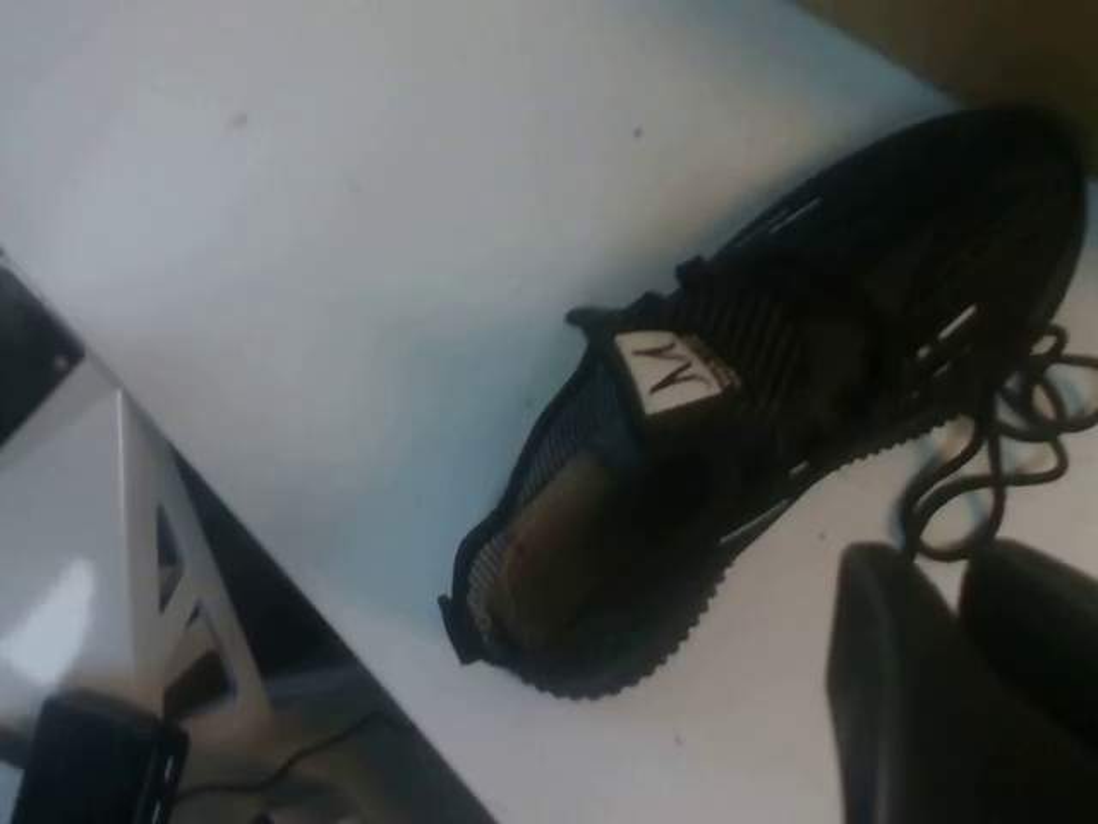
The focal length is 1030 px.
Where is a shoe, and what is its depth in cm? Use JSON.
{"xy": [863, 318], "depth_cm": 32.7}
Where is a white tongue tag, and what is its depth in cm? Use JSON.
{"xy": [673, 376], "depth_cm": 29.4}
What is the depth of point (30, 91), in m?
0.555
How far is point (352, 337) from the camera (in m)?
0.459
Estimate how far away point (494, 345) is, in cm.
43.6
